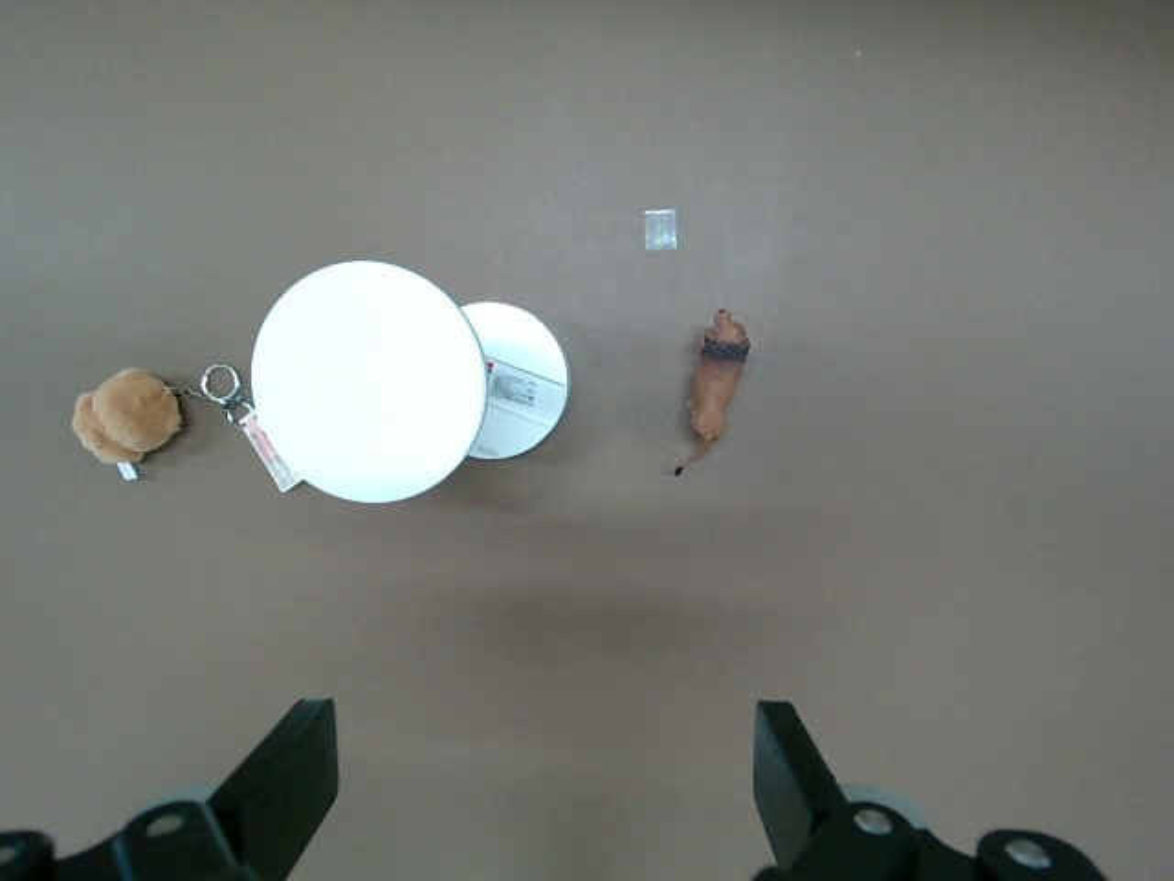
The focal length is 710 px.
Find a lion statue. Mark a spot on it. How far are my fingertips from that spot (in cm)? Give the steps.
Where the fingertips would meet: at (548, 717), depth ~ 16.4 cm
Lion statue: at (718, 379), depth ~ 50.7 cm
Forward = object depth - fingertip depth = 50.7 - 16.4 = 34.3 cm
Right of the fingertips ~ 10.0 cm
Down from the fingertips ~ -11.2 cm
Total distance = sqrt(forward**2 + right**2 + down**2) = sqrt(34.3**2 + 10.0**2 + (-11.2)**2) = 37.4 cm
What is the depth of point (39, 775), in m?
0.622
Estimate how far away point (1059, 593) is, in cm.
57.1
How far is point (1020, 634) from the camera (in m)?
0.576
